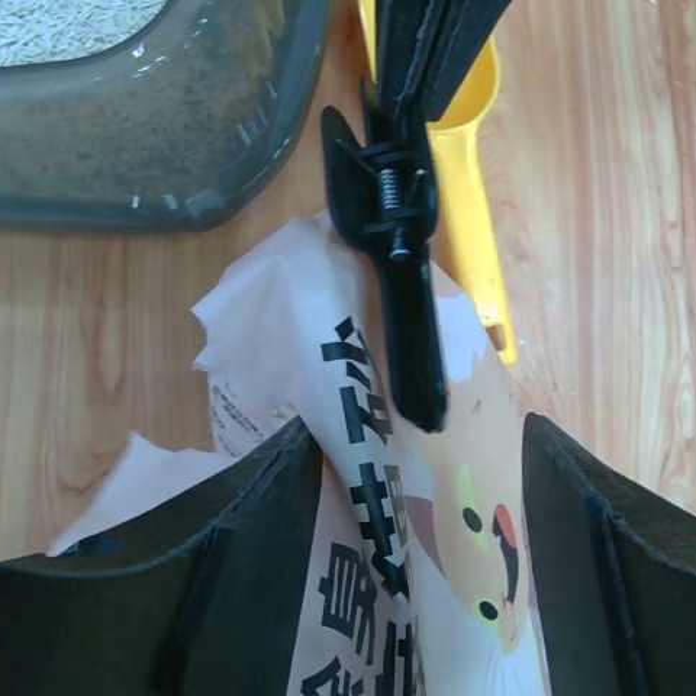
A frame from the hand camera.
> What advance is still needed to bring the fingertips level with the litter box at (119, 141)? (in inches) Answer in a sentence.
Along the tool axis, the litter box at (119, 141) sits beyond the tool tip by 4.3in.
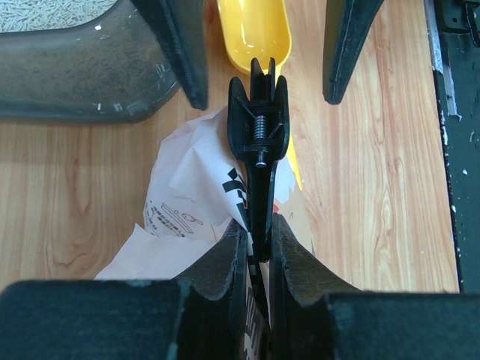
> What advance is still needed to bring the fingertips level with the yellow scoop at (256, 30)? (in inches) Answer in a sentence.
Along the tool axis, the yellow scoop at (256, 30) sits beyond the tool tip by 8.5in.
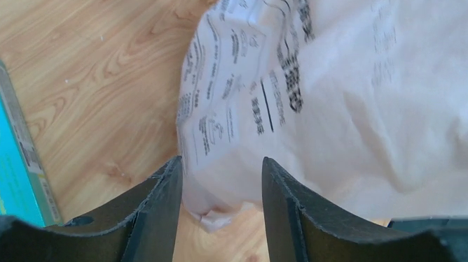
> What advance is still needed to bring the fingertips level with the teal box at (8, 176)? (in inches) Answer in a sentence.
Along the tool axis, the teal box at (8, 176) sits beyond the tool tip by 1.8in.
